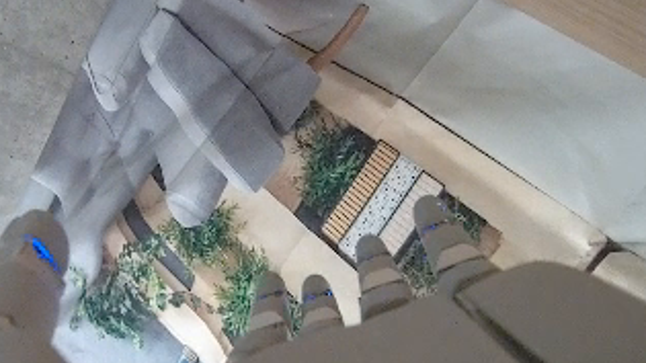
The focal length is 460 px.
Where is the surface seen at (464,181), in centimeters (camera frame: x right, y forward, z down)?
(15.0, 54.3, 0.2)

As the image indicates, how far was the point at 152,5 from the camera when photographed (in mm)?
891

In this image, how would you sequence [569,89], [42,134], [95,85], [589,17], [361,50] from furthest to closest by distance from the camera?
1. [42,134]
2. [95,85]
3. [361,50]
4. [569,89]
5. [589,17]

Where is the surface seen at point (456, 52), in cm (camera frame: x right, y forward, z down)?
(14.7, 57.4, -13.5)

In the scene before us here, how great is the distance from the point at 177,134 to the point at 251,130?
18.3 centimetres

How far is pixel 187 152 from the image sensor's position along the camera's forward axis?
72.2 centimetres

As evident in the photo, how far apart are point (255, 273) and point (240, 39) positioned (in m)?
0.37

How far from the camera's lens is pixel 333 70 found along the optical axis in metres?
0.65

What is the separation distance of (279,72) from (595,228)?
42.8cm

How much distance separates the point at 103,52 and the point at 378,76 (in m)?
0.66

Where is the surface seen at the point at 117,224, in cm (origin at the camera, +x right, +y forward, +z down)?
(-35.6, 73.6, 6.8)

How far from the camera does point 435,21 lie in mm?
605

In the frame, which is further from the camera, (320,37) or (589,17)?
(320,37)

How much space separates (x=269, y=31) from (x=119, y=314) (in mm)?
498

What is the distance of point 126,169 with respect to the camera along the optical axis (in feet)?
2.65

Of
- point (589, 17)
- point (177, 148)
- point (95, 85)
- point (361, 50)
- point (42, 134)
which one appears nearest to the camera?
point (589, 17)

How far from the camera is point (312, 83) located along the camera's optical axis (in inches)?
25.51

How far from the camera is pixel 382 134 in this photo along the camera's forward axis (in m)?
0.58

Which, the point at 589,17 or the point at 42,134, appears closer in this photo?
the point at 589,17

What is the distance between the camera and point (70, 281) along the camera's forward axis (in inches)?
33.03

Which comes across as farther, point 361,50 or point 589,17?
point 361,50

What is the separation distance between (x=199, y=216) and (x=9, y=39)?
638mm

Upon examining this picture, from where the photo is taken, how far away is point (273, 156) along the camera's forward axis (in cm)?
63.1
